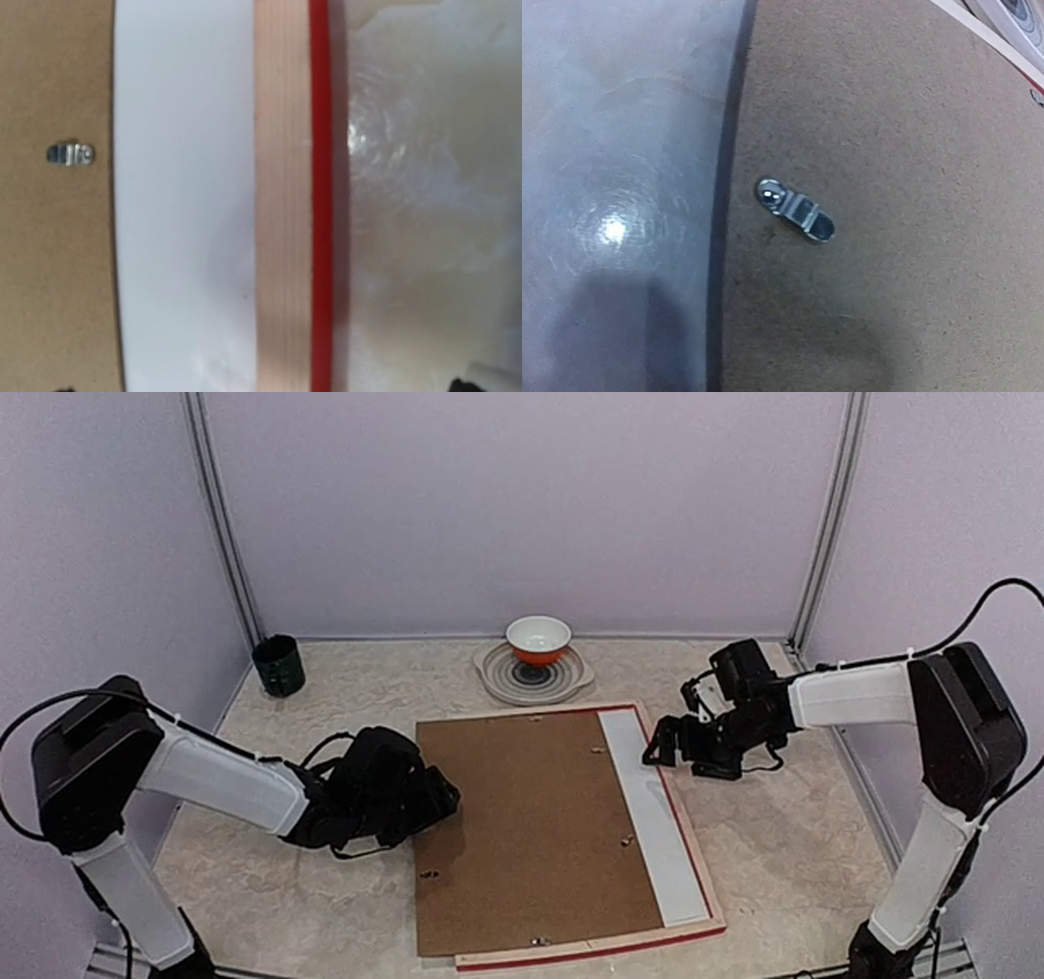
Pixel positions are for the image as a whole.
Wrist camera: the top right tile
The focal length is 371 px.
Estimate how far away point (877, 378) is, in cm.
11.6
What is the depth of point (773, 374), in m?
0.097
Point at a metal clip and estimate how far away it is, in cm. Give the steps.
Location: (796, 210)
Endpoints: (757, 183), (833, 235)
Size in the image = sqrt((833 - 757)^2 + (235 - 183)^2) = 92 px
Actual size: about 2.7 cm
Distance from the camera = focal length * actual size / size in the image = 371 * 2.7 / 92 = 10.9 cm
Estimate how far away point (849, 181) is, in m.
0.119
